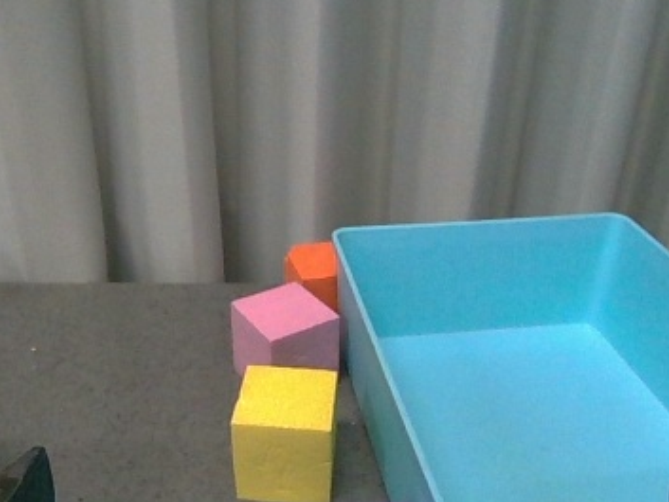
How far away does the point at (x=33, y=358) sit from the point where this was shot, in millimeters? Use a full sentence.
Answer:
Judging by eye, the point at (x=33, y=358) is 592 mm from the camera.
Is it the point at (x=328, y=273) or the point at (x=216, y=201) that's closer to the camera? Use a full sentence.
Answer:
From the camera's viewpoint, the closer of the point at (x=328, y=273) and the point at (x=216, y=201) is the point at (x=328, y=273).
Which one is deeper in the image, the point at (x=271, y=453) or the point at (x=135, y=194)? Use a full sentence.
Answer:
In terms of distance to the camera, between the point at (x=135, y=194) and the point at (x=271, y=453) the larger belongs to the point at (x=135, y=194).
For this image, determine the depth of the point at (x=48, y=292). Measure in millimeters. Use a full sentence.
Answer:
The point at (x=48, y=292) lies at roughly 685 mm from the camera.
